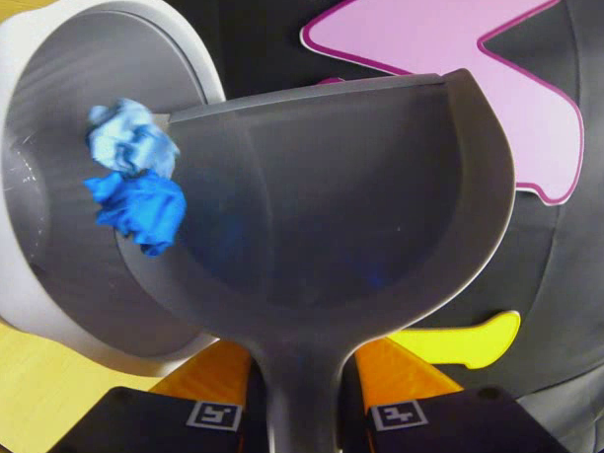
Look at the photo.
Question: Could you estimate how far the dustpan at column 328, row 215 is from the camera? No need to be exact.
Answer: 0.16 meters

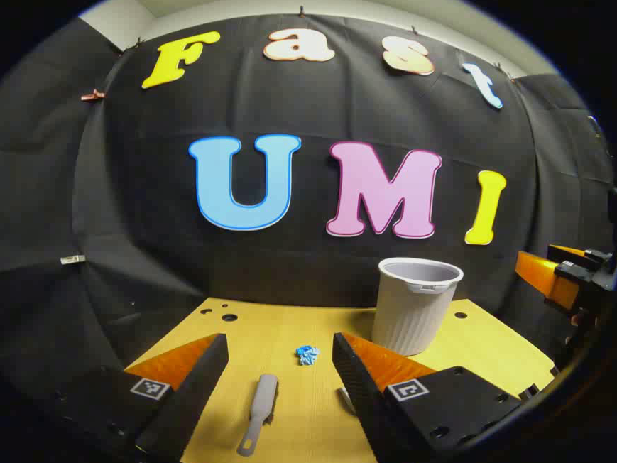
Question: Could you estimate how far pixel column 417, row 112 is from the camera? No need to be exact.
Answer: 0.57 meters

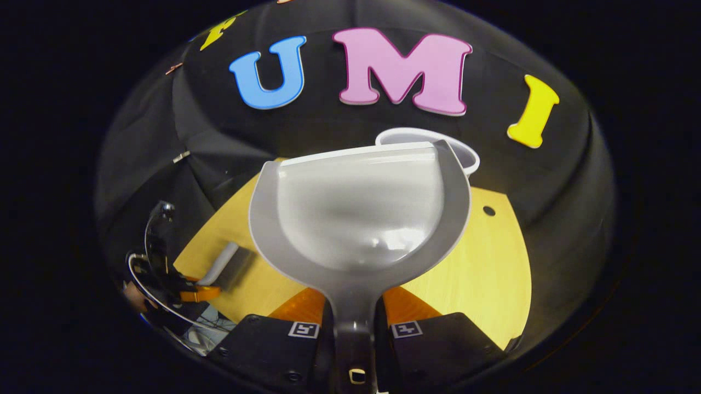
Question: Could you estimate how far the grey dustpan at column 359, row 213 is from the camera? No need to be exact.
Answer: 0.16 meters

